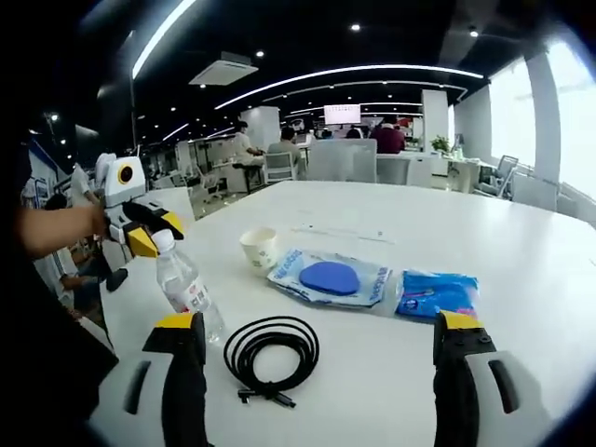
Seen from the camera, is the motion right or left when the hand shifts sideways from where the blue packet at pixel (438, 293) is to where the blue disc is? -> left
In the camera image, which way does the gripper travel when it goes straight from the blue disc over to the blue packet at pixel (438, 293): left or right? -> right
